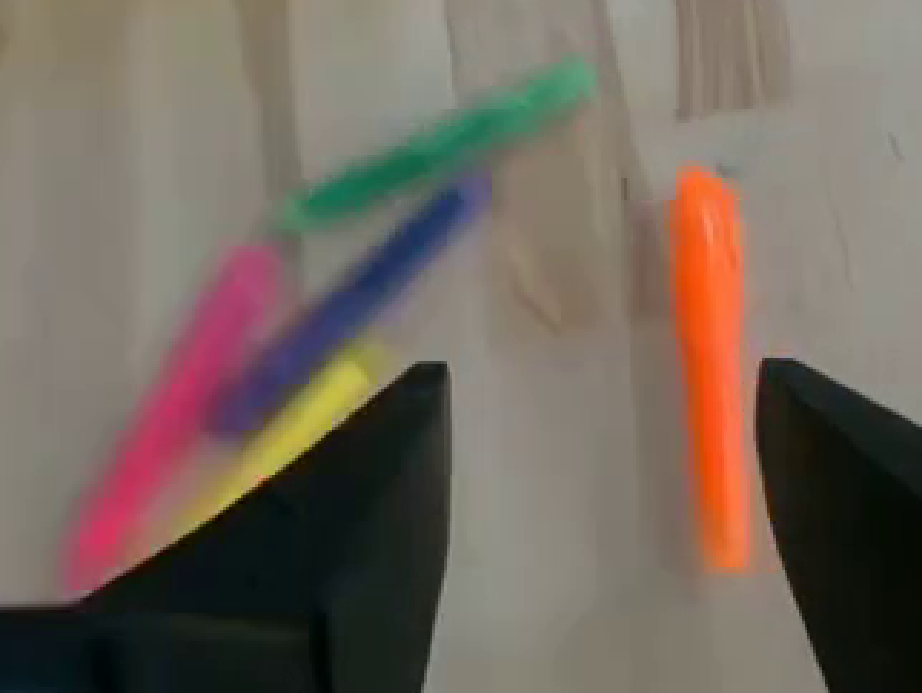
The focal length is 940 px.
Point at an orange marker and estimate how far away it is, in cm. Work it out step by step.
Location: (705, 213)
Opposite edges: (706, 172), (714, 567)
Apparent span = sqrt((714 - 706)^2 + (567 - 172)^2) = 395 px
Actual span: about 8.9 cm
Depth = focal length * actual span / apparent span = 940 * 8.9 / 395 = 21.2 cm
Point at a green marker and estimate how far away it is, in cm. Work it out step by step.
Location: (522, 110)
Opposite edges: (280, 231), (595, 74)
Apparent span = sqrt((595 - 280)^2 + (231 - 74)^2) = 352 px
Actual span: about 9.1 cm
Depth = focal length * actual span / apparent span = 940 * 9.1 / 352 = 24.3 cm
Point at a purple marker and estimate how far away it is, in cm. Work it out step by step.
Location: (376, 282)
Opposite edges: (216, 431), (486, 175)
Apparent span = sqrt((486 - 216)^2 + (431 - 175)^2) = 372 px
Actual span: about 8.9 cm
Depth = focal length * actual span / apparent span = 940 * 8.9 / 372 = 22.5 cm
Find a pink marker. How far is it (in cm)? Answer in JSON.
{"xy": [216, 342], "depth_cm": 22.8}
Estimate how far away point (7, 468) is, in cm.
22.8
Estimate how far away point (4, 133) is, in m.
0.266
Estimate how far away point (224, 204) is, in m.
0.246
